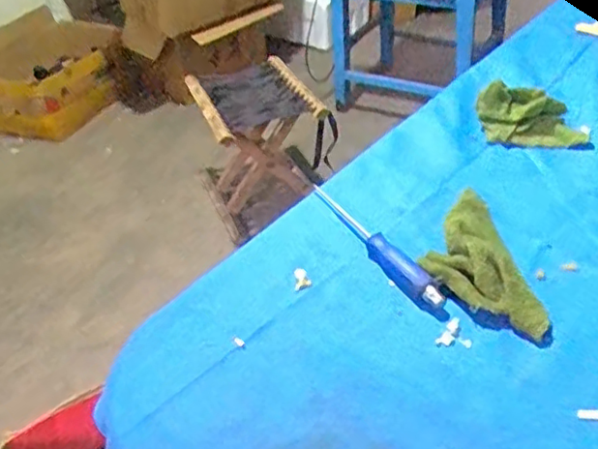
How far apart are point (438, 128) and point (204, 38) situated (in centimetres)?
147.3

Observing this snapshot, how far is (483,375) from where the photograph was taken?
447 mm

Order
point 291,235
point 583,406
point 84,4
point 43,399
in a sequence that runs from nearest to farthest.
point 583,406
point 291,235
point 43,399
point 84,4

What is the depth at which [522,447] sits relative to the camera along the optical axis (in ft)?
1.319

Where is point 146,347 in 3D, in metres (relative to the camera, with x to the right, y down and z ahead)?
(-0.119, 0.096, 0.488)

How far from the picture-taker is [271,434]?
0.424 m

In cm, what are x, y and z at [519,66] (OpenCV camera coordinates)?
(28.2, -20.2, 80.3)

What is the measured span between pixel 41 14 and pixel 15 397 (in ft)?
5.611

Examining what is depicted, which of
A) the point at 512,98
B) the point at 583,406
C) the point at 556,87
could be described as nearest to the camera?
the point at 583,406

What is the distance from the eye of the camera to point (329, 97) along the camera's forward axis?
204.1cm

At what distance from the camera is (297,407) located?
438mm

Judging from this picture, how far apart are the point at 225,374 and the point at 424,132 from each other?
368 millimetres

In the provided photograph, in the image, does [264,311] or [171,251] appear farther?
[171,251]

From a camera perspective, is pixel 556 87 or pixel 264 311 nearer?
pixel 264 311

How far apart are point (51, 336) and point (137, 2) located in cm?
104.6

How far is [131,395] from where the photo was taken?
451 millimetres

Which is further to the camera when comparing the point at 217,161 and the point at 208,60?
the point at 208,60

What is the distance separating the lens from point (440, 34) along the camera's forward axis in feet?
8.403

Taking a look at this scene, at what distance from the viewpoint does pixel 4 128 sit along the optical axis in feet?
7.198

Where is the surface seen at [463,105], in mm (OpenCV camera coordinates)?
(187, -134, 711)

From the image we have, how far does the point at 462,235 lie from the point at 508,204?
0.096 metres

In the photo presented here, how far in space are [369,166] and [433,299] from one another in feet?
0.692

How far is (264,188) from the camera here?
1630 mm
